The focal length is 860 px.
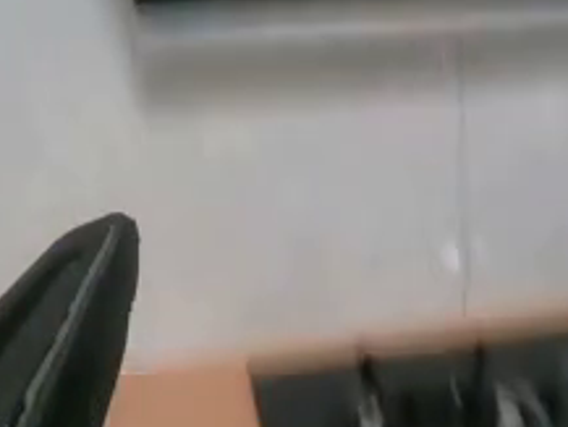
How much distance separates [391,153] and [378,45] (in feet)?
0.40

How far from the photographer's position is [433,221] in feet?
3.34

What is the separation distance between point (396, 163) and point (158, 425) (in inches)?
15.36

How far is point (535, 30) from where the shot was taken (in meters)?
0.96

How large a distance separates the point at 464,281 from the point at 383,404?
29.8 centimetres

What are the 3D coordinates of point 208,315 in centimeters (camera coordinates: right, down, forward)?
(-8.5, 12.1, 101.9)

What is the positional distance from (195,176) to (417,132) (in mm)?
255

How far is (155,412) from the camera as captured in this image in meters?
0.90

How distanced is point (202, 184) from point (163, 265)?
0.10m

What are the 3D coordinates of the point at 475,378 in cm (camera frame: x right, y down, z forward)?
(19.8, 17.0, 85.9)

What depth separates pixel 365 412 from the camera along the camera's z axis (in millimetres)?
818

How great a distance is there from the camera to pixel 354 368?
0.92 m

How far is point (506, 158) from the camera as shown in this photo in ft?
3.30

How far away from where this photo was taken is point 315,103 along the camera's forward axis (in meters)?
0.95

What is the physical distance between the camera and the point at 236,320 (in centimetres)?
102.6

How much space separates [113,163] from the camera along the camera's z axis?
946mm

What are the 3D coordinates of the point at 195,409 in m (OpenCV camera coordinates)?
(-0.088, 0.202, 0.886)
